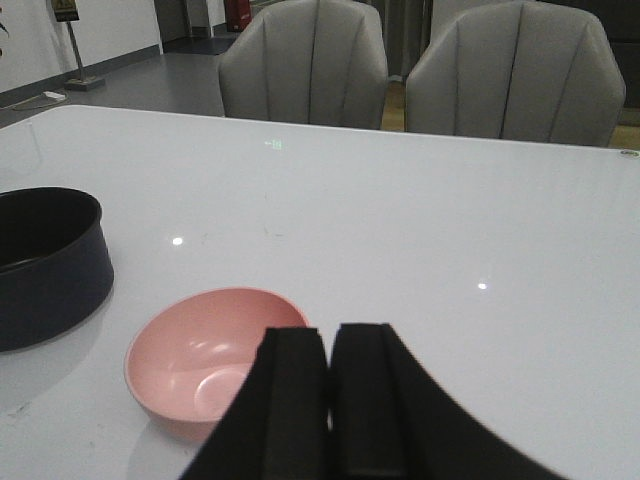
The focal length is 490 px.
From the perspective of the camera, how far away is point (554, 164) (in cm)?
75.9

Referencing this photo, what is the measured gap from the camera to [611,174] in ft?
2.369

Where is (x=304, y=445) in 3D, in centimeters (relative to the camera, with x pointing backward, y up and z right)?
(-7.7, -3.4, -0.2)

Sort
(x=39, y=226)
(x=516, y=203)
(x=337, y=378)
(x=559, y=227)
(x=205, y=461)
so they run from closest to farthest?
1. (x=205, y=461)
2. (x=337, y=378)
3. (x=39, y=226)
4. (x=559, y=227)
5. (x=516, y=203)

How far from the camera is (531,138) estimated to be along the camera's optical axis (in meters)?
1.222

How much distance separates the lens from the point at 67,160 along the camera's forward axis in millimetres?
824

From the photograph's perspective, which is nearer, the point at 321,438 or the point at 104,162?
the point at 321,438

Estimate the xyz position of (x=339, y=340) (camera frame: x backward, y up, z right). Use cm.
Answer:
(-10.6, -2.4, 0.5)

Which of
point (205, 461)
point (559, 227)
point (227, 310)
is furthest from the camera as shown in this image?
point (559, 227)

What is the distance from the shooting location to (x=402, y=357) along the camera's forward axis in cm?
9.8

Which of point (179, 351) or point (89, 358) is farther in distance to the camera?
point (89, 358)

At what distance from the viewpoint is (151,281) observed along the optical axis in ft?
1.726

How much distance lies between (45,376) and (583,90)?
1161mm

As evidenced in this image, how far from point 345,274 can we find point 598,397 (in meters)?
0.251

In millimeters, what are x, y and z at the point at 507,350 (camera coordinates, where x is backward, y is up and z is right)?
(-429, -106, 165)

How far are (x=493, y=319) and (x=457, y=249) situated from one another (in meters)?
0.120

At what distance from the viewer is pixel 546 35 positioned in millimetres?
1165

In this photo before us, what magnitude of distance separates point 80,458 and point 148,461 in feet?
0.162

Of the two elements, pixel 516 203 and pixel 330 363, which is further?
pixel 516 203

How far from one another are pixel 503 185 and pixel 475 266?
0.217 meters

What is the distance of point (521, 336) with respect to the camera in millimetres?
444

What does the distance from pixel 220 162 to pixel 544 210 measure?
0.486m

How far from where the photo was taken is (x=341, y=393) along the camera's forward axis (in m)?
0.090
